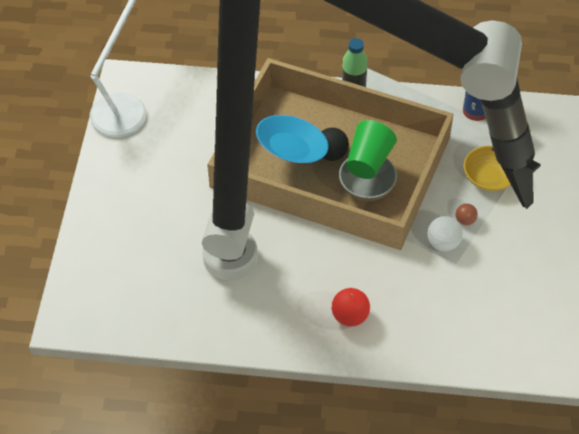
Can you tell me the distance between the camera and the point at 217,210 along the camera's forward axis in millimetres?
2272

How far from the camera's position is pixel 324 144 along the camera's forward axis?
2.51m

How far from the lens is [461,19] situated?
3859mm

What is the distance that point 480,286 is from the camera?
2397mm

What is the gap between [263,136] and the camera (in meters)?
2.49

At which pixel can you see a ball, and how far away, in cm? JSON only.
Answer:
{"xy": [336, 144], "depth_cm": 252.0}

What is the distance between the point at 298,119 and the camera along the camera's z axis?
254.7cm

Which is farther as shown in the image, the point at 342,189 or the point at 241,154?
the point at 342,189

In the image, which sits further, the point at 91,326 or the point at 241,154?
the point at 91,326

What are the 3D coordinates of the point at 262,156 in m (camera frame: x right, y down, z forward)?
(-0.053, -0.121, 2.578)

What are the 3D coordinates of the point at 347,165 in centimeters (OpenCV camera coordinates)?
(11.2, -9.8, 246.8)

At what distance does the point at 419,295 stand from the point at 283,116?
45.5 centimetres

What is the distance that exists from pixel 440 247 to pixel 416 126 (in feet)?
1.02

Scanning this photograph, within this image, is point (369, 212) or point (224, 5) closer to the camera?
point (224, 5)

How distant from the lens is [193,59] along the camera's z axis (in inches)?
148.40

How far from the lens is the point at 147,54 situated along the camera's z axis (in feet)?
12.40

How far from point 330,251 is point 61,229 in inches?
20.46

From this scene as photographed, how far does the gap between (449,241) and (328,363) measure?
32.8cm
